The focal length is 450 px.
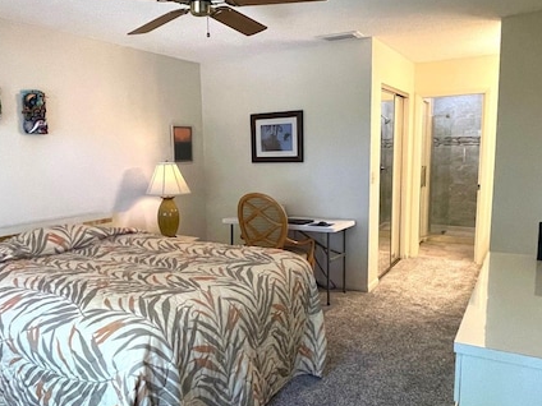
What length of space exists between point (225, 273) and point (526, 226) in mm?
2411

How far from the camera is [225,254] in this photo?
2858mm

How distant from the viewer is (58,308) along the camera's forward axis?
197 centimetres

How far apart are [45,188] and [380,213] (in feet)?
10.1

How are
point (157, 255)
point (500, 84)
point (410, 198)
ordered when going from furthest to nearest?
point (410, 198)
point (500, 84)
point (157, 255)

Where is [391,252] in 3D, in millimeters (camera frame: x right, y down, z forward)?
(1378, 568, 5192)

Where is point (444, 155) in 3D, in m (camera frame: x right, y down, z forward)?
(2.69, -0.74, 7.14)

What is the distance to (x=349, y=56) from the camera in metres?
4.10

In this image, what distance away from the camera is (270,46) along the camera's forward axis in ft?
13.9

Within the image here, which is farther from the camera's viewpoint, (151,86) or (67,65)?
(151,86)

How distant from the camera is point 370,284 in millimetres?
4322

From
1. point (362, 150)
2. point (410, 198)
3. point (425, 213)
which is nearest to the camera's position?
point (362, 150)

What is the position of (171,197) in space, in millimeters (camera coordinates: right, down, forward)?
(-887, -48, 4001)

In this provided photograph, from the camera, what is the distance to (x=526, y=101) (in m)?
3.39

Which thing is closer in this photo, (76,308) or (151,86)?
(76,308)

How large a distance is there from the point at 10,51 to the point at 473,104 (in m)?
6.15

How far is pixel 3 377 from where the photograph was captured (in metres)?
2.12

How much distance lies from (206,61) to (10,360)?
3600 millimetres

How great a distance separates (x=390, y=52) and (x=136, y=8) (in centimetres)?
255

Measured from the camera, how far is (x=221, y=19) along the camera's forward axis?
239cm

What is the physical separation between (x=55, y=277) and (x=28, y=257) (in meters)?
0.67

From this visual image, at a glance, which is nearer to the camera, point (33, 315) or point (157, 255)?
point (33, 315)

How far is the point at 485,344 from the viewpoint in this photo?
1.45m
